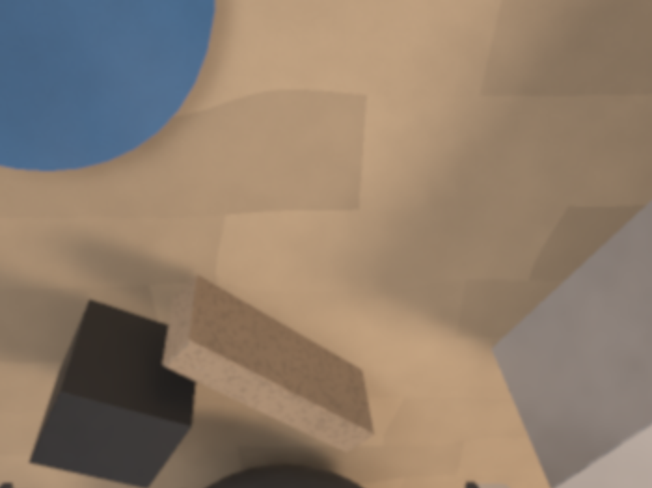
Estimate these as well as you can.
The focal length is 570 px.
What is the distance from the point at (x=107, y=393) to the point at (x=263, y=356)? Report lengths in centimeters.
4.9 centimeters.

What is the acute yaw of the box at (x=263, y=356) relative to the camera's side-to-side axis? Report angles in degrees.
43°.

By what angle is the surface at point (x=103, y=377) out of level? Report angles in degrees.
90°.

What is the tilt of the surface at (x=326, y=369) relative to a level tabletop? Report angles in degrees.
90°.

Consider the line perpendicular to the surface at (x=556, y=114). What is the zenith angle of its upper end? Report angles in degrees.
0°.

